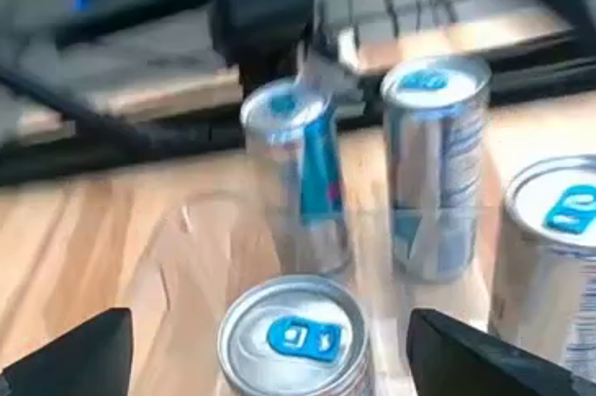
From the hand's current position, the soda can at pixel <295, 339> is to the right.
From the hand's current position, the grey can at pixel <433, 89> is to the right.
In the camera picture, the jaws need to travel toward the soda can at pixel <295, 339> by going down.
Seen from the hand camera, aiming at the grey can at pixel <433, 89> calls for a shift up.
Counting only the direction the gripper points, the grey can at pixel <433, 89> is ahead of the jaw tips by 19.2 centimeters.
